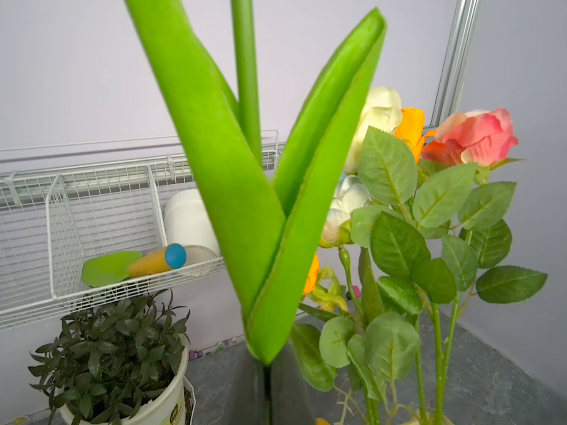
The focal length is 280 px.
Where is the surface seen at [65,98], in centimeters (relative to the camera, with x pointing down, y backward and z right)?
(-14.4, -34.7, -29.4)

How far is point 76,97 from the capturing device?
1.156 ft

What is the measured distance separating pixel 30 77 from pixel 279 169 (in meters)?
0.429

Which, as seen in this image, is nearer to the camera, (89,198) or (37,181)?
(37,181)

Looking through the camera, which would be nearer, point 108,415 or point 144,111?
point 108,415

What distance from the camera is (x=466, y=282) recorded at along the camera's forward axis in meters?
0.287

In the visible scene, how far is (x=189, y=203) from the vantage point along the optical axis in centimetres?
37.9

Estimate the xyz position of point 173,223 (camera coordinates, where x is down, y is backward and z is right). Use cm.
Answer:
(1.3, -36.7, -14.9)

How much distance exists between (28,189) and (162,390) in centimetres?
30.3

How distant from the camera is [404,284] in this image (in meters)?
0.245

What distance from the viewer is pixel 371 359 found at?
0.723 ft

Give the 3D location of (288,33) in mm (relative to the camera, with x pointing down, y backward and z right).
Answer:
(-281, -461, 6)

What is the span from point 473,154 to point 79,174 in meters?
0.480

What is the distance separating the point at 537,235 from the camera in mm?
581

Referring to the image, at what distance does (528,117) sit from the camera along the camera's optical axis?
565 mm

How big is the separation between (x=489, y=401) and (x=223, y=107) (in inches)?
27.25

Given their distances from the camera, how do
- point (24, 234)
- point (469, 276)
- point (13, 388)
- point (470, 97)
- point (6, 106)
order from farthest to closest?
point (470, 97) → point (13, 388) → point (24, 234) → point (6, 106) → point (469, 276)

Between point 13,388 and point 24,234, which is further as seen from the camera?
point 13,388

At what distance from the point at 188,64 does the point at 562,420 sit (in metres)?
0.758

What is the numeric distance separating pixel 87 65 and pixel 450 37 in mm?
714

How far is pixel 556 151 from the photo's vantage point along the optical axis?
21.17 inches

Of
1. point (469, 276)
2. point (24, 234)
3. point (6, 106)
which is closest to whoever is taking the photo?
point (469, 276)

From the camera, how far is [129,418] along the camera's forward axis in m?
0.327
